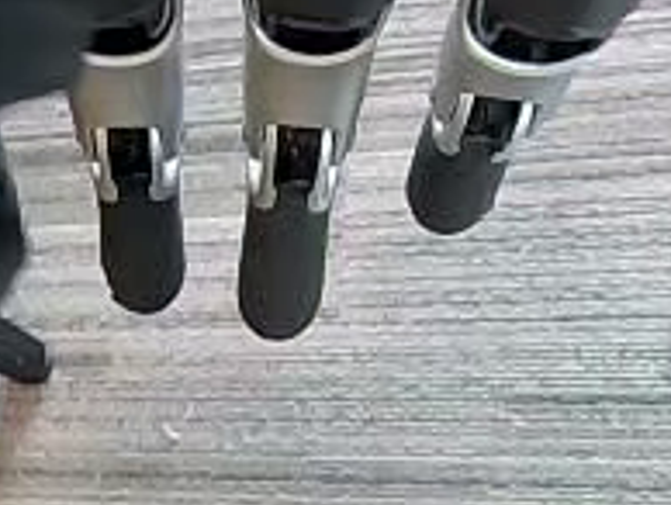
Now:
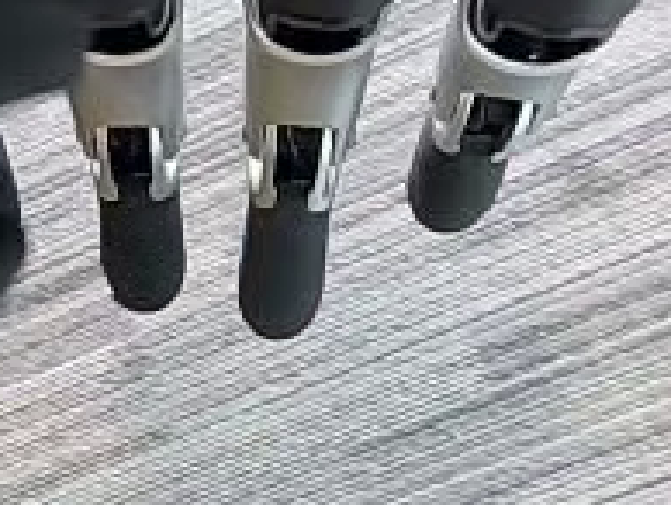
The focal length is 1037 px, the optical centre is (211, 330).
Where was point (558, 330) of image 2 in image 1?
out of view
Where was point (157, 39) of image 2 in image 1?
on the gripper
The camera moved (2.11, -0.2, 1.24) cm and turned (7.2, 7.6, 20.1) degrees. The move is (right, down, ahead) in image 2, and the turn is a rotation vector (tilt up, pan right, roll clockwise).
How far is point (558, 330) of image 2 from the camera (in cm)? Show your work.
Same point in image 1: out of view, so can't triangulate
Depth by eye ≈ 52.5 cm
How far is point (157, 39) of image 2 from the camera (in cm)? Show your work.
Same point in image 1: it moves with the camera, so can't triangulate
Depth by eye ≈ 11.4 cm
